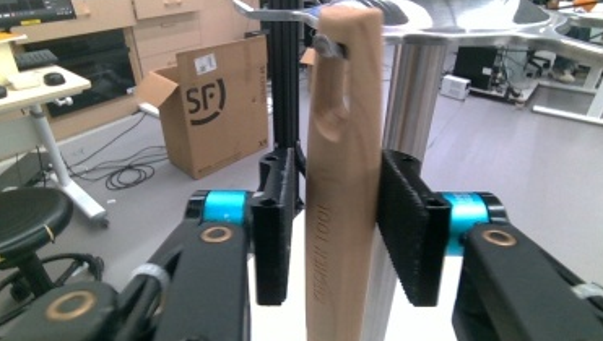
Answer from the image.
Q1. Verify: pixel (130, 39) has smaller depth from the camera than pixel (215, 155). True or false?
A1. False

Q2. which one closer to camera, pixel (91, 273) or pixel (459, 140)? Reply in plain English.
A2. Pixel (91, 273) is closer.

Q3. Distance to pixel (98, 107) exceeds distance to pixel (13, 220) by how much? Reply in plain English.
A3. By about 1.48 m.

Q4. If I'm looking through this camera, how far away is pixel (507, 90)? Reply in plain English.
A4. That's 2.82 m.

